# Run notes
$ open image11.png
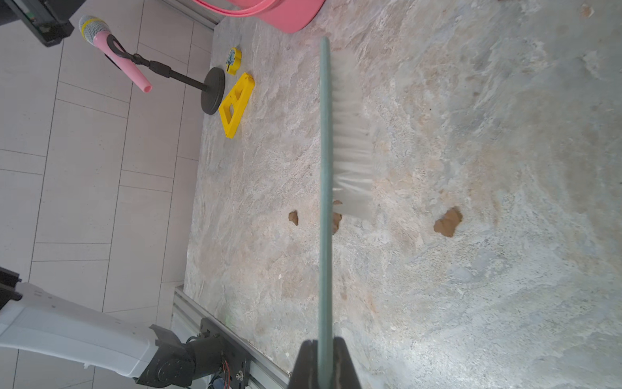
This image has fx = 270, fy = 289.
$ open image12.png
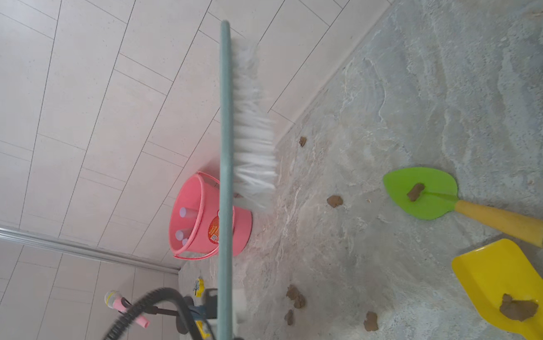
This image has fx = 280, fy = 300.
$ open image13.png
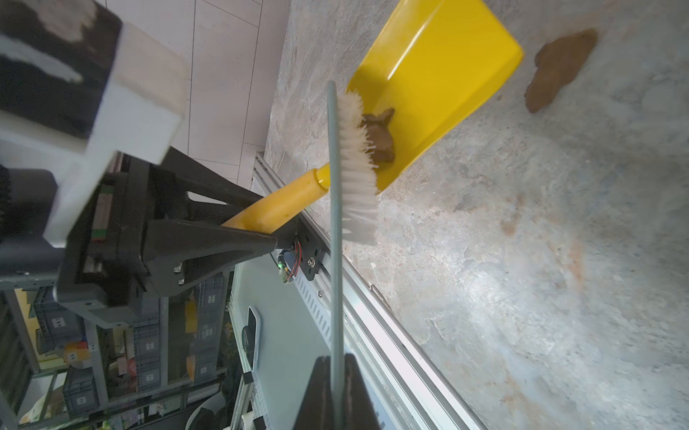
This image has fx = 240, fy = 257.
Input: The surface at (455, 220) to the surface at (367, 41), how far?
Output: 24.9 centimetres
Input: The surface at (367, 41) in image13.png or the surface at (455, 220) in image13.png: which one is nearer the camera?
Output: the surface at (455, 220) in image13.png
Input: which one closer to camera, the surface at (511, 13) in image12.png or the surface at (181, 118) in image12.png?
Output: the surface at (511, 13) in image12.png
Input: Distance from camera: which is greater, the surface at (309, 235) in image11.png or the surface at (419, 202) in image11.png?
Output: the surface at (309, 235) in image11.png
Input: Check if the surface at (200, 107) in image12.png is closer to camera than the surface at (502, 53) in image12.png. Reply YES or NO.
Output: NO
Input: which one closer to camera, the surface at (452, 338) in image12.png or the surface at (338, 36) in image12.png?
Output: the surface at (452, 338) in image12.png
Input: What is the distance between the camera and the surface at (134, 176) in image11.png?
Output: 71.1 centimetres
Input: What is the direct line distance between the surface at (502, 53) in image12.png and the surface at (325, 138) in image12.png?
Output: 29.4 centimetres
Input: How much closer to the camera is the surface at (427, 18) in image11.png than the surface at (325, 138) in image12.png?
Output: 35.7 centimetres
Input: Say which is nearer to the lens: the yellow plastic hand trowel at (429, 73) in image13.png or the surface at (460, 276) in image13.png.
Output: the yellow plastic hand trowel at (429, 73) in image13.png
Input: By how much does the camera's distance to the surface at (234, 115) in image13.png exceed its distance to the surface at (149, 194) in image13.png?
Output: 45.4 centimetres
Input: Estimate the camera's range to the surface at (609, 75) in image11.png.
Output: 19.4 centimetres
